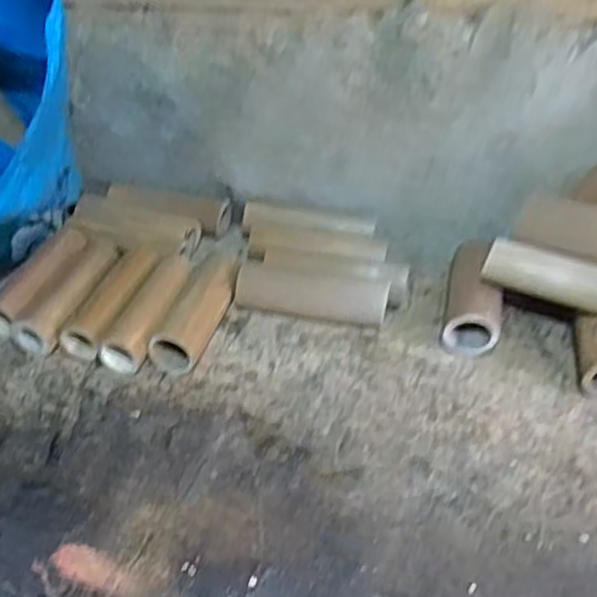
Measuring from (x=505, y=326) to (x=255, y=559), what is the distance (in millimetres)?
457

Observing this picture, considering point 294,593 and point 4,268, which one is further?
point 4,268

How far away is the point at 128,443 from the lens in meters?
0.73

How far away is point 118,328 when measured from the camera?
820 mm

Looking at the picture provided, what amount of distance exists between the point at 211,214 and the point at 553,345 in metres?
0.49

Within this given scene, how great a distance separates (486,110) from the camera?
96.1 centimetres

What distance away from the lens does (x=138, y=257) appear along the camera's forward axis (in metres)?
0.93

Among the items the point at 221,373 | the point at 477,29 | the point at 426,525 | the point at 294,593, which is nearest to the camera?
the point at 294,593

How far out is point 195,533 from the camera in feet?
2.10

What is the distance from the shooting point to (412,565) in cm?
63.0

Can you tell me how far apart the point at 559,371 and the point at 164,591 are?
521 millimetres

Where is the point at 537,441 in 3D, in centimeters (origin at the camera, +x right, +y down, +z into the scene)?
(24.3, 15.3, 76.7)

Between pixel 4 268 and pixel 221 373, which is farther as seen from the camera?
pixel 4 268

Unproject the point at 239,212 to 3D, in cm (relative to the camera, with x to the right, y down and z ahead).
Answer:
(-9.1, -11.7, 106.1)

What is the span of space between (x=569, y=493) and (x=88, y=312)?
0.56 metres

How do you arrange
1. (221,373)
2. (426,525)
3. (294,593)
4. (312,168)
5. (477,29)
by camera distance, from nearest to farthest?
(294,593) < (426,525) < (221,373) < (477,29) < (312,168)

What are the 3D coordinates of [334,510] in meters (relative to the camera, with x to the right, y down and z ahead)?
(0.035, 0.206, 0.675)

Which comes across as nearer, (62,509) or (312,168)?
(62,509)

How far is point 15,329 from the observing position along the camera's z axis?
82.4 cm

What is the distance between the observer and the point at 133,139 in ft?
3.54

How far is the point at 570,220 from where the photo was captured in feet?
2.91

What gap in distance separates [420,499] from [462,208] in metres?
0.46

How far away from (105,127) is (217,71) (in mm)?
196
